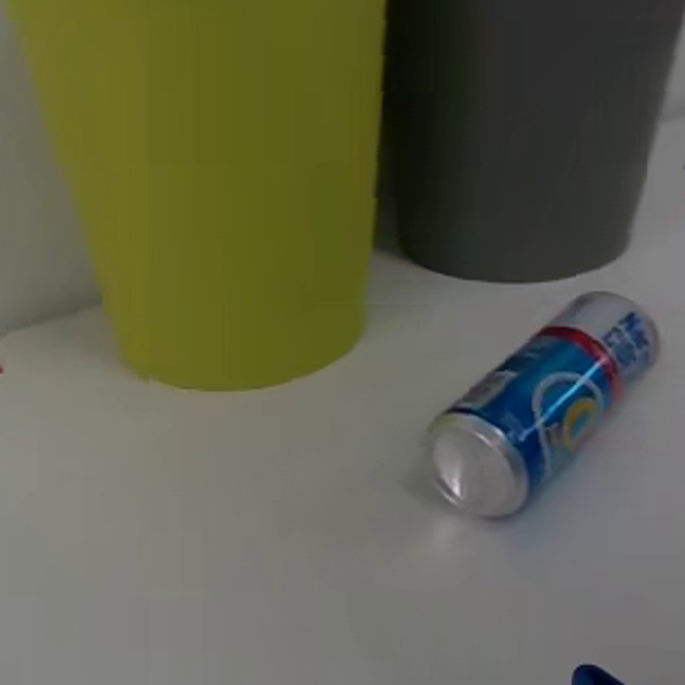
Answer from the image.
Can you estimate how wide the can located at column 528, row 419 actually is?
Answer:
5.1 cm.
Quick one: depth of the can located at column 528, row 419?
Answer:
37.1 cm.
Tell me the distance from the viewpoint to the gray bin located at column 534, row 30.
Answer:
45.9 cm.
